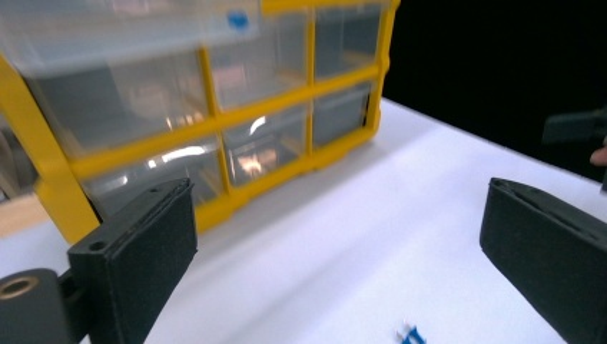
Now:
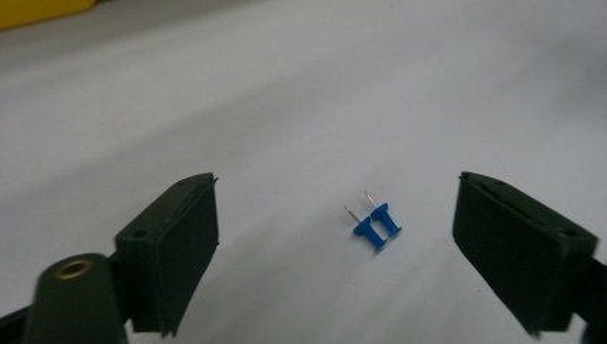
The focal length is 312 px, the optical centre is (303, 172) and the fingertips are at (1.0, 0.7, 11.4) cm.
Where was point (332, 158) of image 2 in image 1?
[382, 300]
